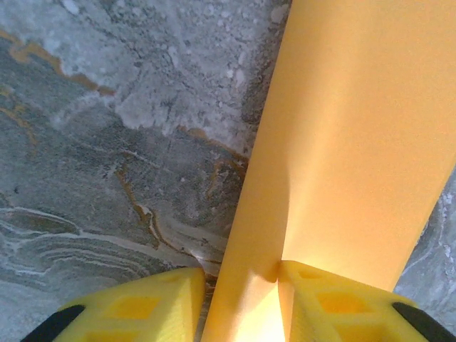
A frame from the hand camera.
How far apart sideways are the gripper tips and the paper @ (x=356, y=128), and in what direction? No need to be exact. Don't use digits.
four centimetres to the right
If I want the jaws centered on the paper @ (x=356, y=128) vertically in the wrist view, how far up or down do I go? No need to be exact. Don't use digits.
five centimetres up
